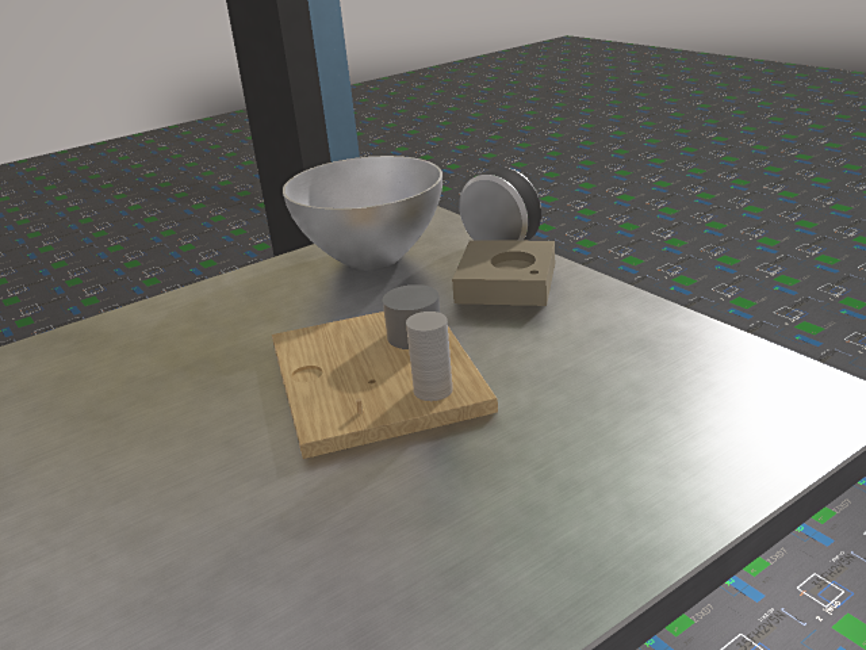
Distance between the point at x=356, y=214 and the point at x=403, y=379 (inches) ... 8.0
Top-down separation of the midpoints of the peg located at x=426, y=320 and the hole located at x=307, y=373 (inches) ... 4.2
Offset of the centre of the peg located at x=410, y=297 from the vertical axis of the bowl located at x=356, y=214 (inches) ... 8.0
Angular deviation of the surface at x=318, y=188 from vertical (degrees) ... 18
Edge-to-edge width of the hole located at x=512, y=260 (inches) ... 1.7
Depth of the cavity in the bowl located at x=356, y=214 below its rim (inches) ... 3.1
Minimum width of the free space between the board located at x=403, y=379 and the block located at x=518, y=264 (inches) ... 1.0
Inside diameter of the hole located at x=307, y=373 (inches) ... 1.0
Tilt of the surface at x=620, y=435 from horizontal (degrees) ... 0
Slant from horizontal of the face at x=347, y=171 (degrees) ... 80
